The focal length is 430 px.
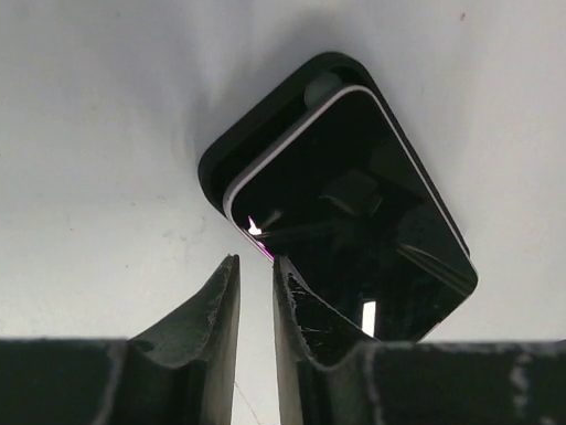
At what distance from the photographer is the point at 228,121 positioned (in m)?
0.16

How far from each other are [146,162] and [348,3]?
9.3 cm

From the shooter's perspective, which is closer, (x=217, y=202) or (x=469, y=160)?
(x=217, y=202)

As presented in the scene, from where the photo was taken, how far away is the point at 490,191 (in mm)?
233

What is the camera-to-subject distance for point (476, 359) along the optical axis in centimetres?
3.4

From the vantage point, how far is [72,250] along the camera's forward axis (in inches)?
6.37

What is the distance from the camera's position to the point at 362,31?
16.2cm

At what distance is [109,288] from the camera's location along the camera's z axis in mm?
176

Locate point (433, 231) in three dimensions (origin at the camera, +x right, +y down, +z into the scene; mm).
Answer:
(71, 9, 207)

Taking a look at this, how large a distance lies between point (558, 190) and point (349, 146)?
0.519 ft

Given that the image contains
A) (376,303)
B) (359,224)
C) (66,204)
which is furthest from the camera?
(376,303)

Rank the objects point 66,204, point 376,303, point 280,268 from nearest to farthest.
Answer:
point 280,268, point 66,204, point 376,303

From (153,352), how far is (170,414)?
0.071 feet

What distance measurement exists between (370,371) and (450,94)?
183mm

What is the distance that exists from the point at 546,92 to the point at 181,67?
0.17m

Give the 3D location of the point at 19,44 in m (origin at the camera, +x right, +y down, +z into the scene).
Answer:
(-0.079, -0.050, 0.124)

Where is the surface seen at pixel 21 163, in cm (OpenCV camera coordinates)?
(-8.8, -1.6, 14.0)

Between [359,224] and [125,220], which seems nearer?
[125,220]

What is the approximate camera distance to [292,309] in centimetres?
9.5

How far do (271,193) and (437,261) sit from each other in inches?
3.99

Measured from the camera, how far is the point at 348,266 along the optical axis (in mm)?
199

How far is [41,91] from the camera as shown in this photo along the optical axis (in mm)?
132

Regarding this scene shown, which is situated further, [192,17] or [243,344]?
[243,344]
